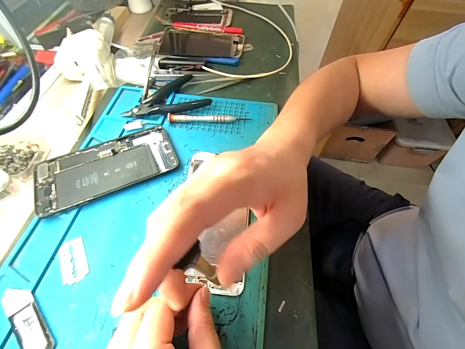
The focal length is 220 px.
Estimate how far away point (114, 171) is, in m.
0.262
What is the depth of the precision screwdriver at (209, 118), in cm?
30.7
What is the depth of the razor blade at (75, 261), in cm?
21.2
